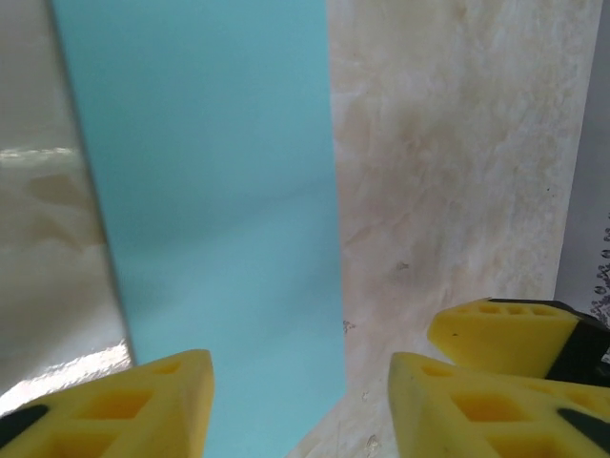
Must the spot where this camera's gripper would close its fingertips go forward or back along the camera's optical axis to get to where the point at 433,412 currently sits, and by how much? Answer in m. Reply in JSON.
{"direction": "back", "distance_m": 0.029}

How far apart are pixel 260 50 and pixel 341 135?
52 millimetres

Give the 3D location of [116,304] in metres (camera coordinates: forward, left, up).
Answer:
(0.109, 0.053, -0.021)

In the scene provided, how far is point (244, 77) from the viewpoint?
0.125 metres

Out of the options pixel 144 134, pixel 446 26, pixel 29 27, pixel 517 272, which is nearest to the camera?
pixel 29 27

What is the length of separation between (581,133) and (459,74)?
40.6 cm

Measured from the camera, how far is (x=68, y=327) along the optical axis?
0.330 feet

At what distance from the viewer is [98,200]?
10.1 centimetres

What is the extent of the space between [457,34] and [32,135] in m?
0.226

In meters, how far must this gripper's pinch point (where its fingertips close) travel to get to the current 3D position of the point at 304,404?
0.098

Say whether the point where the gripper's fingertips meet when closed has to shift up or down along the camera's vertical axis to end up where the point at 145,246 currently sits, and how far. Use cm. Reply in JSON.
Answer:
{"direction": "up", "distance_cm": 3.0}

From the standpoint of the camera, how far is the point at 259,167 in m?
0.136

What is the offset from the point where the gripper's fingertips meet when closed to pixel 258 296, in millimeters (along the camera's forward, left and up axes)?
(53, 16, 9)

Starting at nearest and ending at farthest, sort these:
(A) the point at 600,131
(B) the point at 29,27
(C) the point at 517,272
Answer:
1. (B) the point at 29,27
2. (C) the point at 517,272
3. (A) the point at 600,131

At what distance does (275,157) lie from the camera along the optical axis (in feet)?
0.461

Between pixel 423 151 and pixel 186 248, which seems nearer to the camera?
pixel 186 248

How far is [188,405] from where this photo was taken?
0.075 meters

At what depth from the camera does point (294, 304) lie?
161 mm

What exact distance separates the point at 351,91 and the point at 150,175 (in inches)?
3.80

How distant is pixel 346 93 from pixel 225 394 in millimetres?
133

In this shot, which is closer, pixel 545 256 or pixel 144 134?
pixel 144 134

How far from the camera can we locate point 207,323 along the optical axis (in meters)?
0.132

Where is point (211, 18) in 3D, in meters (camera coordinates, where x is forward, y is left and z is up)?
(0.113, 0.027, 0.065)

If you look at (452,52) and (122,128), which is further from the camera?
(452,52)

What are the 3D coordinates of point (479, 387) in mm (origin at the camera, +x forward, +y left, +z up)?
(71, -35, -30)

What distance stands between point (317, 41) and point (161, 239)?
96 mm

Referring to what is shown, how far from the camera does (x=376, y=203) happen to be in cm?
19.1
